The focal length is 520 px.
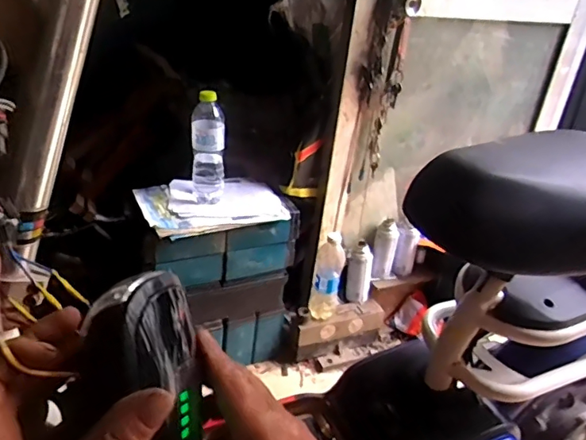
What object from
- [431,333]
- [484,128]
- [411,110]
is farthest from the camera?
[484,128]

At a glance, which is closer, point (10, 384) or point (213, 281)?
point (10, 384)

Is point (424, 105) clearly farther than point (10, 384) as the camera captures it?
Yes

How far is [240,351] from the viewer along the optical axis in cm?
122.1

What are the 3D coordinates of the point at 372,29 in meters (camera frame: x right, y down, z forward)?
(0.160, -0.381, 1.035)

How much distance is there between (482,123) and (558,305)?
0.797 m

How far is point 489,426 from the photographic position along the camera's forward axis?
28.38 inches

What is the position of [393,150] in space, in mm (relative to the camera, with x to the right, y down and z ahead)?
(245, -169, 1260)

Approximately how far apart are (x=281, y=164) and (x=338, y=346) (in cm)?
49.0

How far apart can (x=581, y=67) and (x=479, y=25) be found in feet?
1.489

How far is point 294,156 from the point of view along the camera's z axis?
3.785 feet

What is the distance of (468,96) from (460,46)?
0.140 m

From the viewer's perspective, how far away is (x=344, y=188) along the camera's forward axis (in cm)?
119.7

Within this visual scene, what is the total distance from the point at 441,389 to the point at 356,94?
2.078 feet

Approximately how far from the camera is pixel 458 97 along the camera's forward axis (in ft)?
4.144

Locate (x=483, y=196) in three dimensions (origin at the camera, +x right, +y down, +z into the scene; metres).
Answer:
(0.189, -0.023, 0.514)

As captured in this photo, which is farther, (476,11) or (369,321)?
(369,321)

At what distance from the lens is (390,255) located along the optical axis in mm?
1356

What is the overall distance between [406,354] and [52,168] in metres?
0.569

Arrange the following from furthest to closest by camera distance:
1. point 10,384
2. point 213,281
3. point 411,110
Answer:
point 411,110 > point 213,281 > point 10,384

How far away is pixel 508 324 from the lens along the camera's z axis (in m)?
0.648

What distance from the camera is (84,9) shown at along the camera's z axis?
329 millimetres

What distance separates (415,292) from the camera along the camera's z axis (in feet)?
4.890
